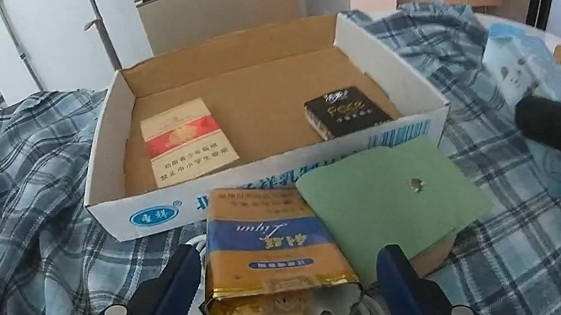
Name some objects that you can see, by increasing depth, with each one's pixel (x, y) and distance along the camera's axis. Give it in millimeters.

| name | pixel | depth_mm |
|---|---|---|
| green paper sheet | [409, 195] | 163 |
| white cardboard box | [423, 110] | 222 |
| black small box | [339, 113] | 224 |

